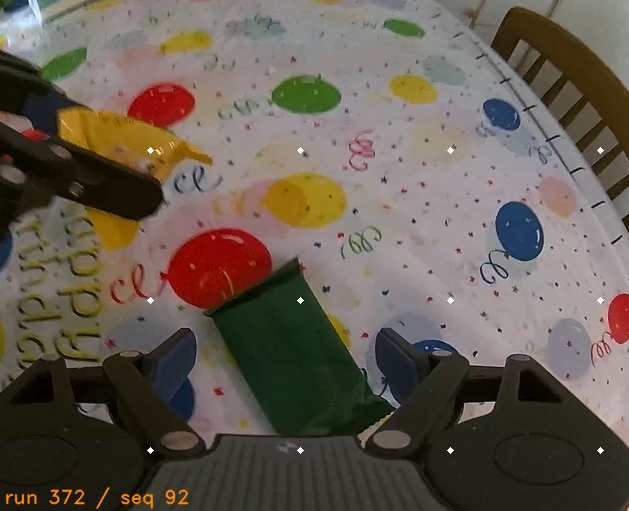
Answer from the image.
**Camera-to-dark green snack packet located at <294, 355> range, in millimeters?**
154 millimetres

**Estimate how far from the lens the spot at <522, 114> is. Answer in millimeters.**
281 millimetres

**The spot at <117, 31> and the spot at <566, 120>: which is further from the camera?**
The spot at <566, 120>

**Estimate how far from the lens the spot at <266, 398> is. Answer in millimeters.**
148 millimetres

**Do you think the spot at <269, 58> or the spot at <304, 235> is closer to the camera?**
The spot at <304, 235>

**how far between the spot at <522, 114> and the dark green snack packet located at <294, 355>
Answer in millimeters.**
298 millimetres

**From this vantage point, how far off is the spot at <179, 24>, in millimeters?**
257 millimetres

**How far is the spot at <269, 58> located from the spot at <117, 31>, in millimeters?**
149 millimetres

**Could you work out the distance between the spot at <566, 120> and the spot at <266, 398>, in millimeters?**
677 millimetres

